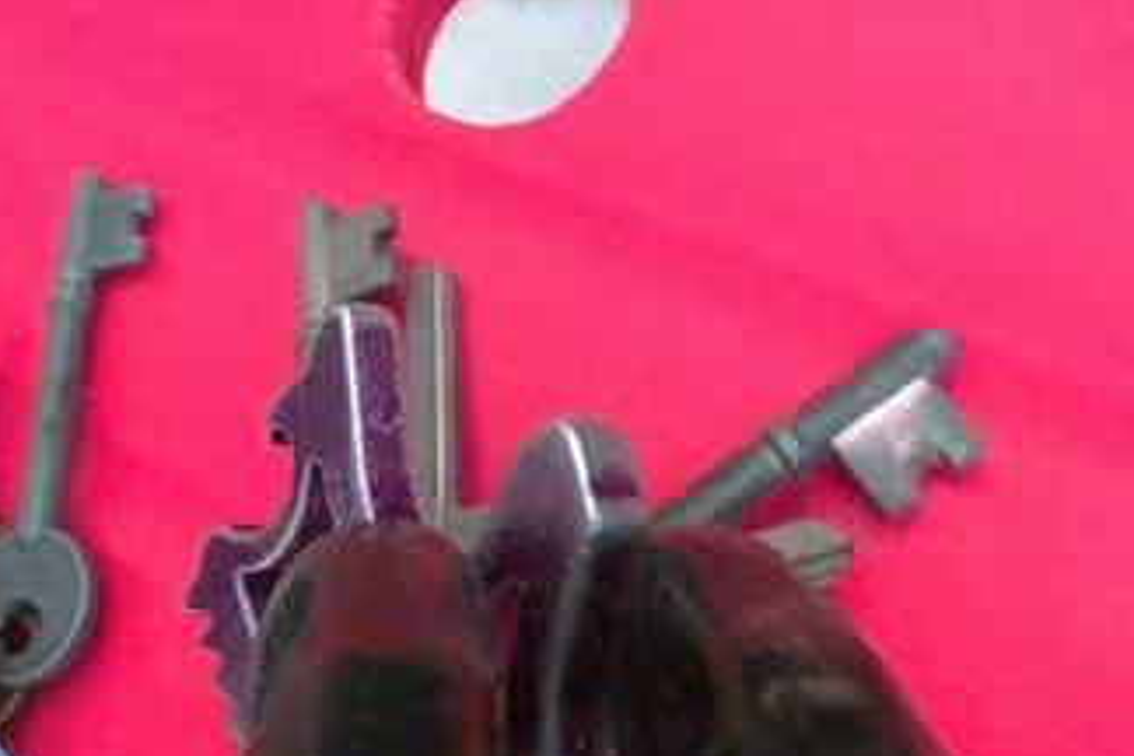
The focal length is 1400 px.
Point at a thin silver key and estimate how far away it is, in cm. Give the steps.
Position in the image: (33, 575)
Edges: (19, 686), (97, 177)
Span in pixels = √((97 - 19)² + (686 - 177)²) = 515 px
Physical span ≈ 6.4 cm
Depth = focal length × physical span / span in pixels = 1400 × 6.4 / 515 = 17.4 cm
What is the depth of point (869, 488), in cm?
11.8
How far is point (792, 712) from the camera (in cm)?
6.9
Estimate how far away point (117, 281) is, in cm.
17.2
